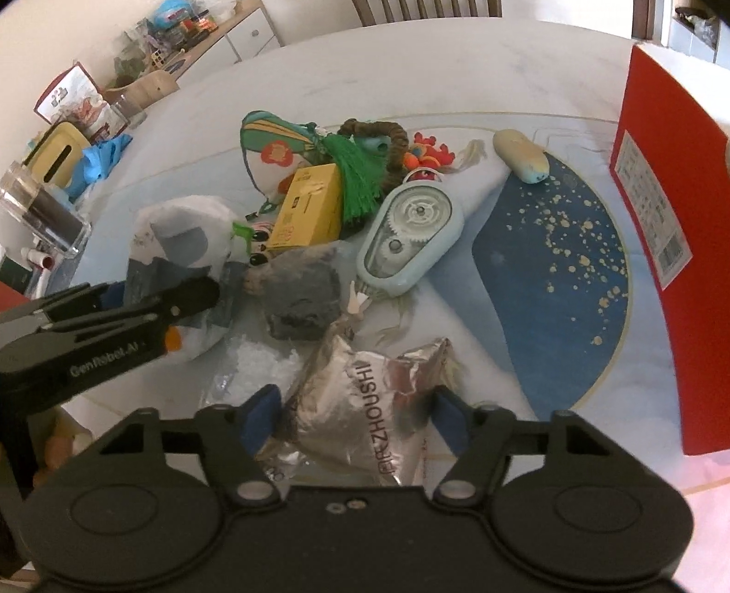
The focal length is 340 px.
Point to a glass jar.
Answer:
(37, 212)

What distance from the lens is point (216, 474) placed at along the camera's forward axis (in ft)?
0.19

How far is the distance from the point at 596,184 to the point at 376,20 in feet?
3.35

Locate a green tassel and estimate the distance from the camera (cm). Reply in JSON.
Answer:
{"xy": [360, 180], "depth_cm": 22.3}

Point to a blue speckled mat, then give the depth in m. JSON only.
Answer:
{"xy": [558, 283], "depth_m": 0.175}

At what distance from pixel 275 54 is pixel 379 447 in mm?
608

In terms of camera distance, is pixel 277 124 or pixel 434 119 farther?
pixel 434 119

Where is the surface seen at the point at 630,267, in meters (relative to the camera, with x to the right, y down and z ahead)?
(0.162, -0.020, 0.165)

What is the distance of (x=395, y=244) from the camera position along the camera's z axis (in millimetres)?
196

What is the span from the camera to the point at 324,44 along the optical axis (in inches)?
16.95

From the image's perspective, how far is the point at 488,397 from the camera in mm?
159

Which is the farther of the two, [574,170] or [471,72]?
[471,72]

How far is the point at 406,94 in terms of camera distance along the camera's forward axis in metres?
0.30

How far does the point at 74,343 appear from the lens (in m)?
0.10

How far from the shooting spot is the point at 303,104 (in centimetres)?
34.4

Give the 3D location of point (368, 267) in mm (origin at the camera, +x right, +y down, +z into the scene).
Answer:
(2, -16, 195)

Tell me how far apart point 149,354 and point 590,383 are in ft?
0.69

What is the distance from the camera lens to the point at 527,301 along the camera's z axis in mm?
175

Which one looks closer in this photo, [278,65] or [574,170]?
[574,170]

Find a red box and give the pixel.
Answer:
[664, 190]

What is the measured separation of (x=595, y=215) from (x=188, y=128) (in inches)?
20.44

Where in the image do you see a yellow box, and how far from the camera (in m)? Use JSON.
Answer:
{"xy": [312, 210], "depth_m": 0.207}

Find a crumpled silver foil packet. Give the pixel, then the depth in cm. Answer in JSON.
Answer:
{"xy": [365, 406], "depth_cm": 11.7}
